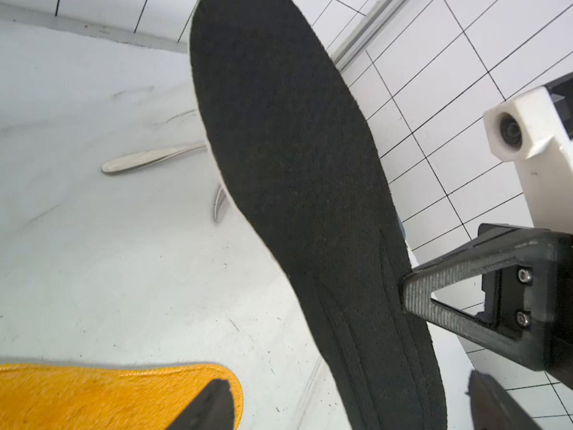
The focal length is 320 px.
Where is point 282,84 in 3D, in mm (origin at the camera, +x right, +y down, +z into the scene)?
(0, -41, 110)

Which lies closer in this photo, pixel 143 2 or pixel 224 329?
pixel 224 329

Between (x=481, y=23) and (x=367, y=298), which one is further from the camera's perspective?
(x=481, y=23)

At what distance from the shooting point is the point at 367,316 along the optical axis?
127 mm

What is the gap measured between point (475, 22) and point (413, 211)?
1.076 feet

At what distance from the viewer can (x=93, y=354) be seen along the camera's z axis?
0.878 ft

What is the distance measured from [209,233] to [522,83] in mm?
512

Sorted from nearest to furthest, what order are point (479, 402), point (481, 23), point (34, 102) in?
point (479, 402) < point (34, 102) < point (481, 23)

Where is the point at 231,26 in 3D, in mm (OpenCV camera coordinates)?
(-16, -54, 102)

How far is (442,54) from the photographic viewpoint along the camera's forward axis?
0.53 meters

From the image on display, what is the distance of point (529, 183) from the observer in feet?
0.46

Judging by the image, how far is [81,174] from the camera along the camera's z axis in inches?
12.40

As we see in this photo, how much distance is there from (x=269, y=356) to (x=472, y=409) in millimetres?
276

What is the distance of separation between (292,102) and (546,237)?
0.391 feet

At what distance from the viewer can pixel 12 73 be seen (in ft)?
1.05

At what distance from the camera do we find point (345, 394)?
12.1cm

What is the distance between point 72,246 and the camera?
0.29 metres

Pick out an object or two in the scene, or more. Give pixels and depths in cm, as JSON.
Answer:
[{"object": "black insole", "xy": [314, 216], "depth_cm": 11.8}]
